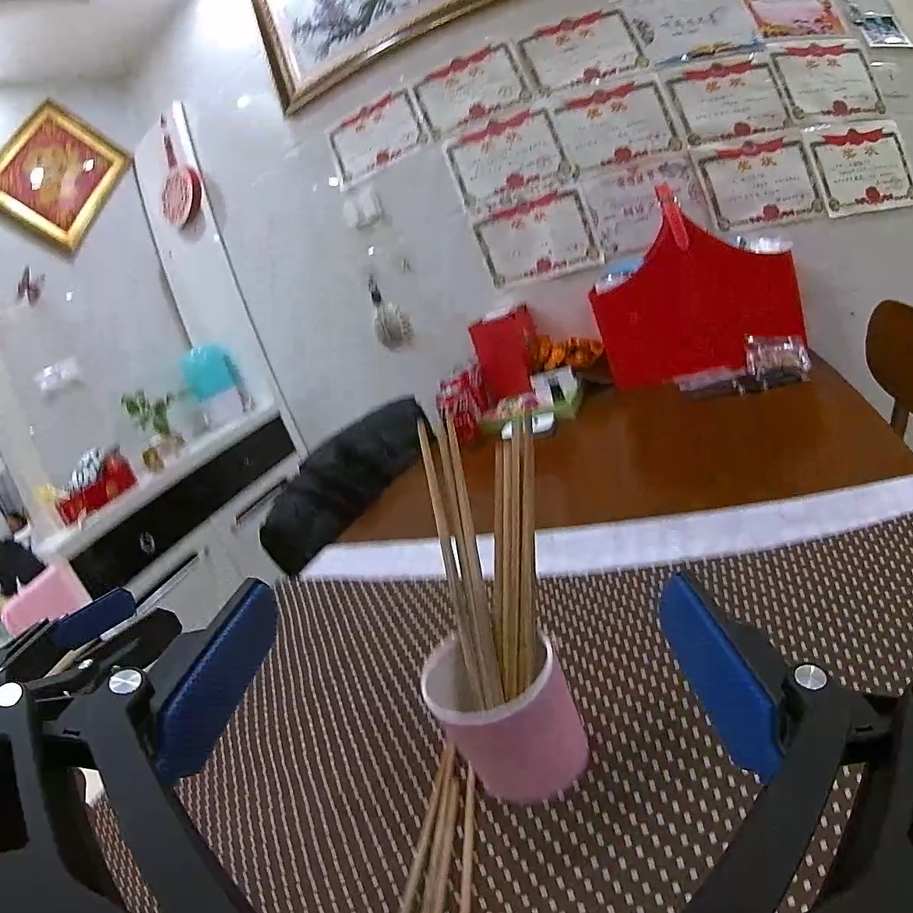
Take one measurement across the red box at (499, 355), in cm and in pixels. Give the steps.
Actual size ≈ 11.3 cm
Edge pixels: (479, 362), (529, 347)
Apparent size = √((529 − 479)² + (362 − 347)²) = 52 px
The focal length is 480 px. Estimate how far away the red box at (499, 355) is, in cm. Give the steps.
Depth = focal length × actual size ÷ apparent size = 480 × 11.3 ÷ 52 = 104.3 cm
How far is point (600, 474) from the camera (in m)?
0.64
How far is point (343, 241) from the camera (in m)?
1.19
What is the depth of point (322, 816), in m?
0.27
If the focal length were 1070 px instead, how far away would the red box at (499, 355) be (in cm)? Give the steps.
Depth = focal length × actual size ÷ apparent size = 1070 × 11.3 ÷ 52 = 232.5 cm
